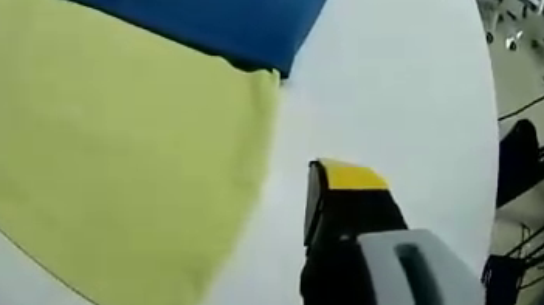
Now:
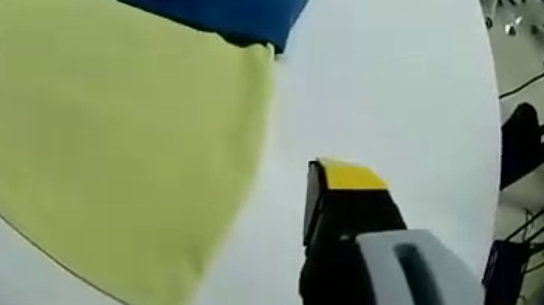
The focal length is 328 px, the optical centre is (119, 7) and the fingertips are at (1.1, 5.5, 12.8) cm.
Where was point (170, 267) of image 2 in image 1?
[172, 287]
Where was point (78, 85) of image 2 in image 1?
[82, 106]
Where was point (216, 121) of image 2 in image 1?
[220, 145]
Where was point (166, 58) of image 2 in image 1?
[172, 81]
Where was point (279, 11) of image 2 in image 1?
[285, 36]
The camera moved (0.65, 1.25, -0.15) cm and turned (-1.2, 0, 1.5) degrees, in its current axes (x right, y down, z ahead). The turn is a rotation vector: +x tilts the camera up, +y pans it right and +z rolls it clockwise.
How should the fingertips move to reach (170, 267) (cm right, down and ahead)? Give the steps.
In image 1: (172, 287)
Lens distortion: too large to triangulate
Estimated depth ≈ 15.7 cm
Right of the camera ≈ 3.2 cm
Down from the camera ≈ 16.4 cm
Offset = (right, down, depth) - fingertips = (3.2, 16.4, 15.7) - (1.1, 5.5, 12.8) = (2.1, 10.9, 2.9) cm
Would the fingertips close on that exact spot? no
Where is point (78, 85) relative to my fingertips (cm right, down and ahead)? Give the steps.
In image 1: (82, 106)
Lens distortion: too large to triangulate
Estimated depth ≈ 26.4 cm
Right of the camera ≈ -3.4 cm
Down from the camera ≈ 6.5 cm
Offset = (right, down, depth) - fingertips = (-3.4, 6.5, 26.4) - (1.1, 5.5, 12.8) = (-4.5, 1.0, 13.6) cm
Would the fingertips close on that exact spot? no
